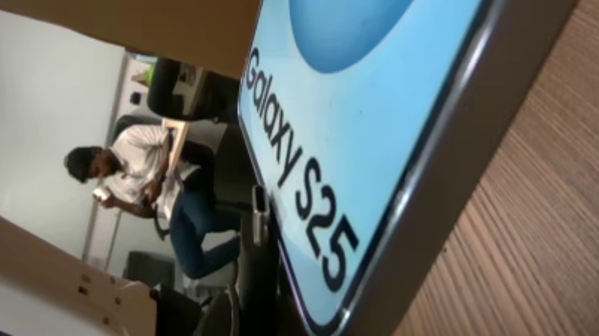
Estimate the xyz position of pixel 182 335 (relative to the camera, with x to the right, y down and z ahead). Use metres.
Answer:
(-0.095, 0.135, 0.392)

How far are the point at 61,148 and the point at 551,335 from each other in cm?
273.4

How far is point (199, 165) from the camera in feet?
7.97

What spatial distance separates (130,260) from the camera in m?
3.02

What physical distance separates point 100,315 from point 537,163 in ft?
0.97

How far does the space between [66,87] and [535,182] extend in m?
2.55

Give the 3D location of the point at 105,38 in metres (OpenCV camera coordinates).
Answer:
(-0.312, -0.209, 0.742)

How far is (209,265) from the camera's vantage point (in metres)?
2.36

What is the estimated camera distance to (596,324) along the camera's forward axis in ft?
0.72

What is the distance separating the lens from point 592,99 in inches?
9.41

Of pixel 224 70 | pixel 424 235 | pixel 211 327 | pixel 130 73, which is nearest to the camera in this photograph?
pixel 424 235

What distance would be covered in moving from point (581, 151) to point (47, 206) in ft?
9.80

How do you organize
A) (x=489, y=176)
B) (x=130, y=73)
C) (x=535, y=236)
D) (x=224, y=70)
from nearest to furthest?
(x=535, y=236), (x=489, y=176), (x=224, y=70), (x=130, y=73)

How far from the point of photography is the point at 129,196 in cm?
256.6

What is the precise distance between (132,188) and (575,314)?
8.202 ft

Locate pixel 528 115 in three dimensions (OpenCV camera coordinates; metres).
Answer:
(0.123, -0.029, 0.272)

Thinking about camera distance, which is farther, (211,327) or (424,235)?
(211,327)

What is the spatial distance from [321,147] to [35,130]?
2819mm

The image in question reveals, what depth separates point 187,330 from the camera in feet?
1.30

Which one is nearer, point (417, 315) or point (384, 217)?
point (384, 217)

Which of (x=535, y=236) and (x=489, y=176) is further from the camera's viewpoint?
(x=489, y=176)

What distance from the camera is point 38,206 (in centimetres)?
272.8

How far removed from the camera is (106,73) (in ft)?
7.84
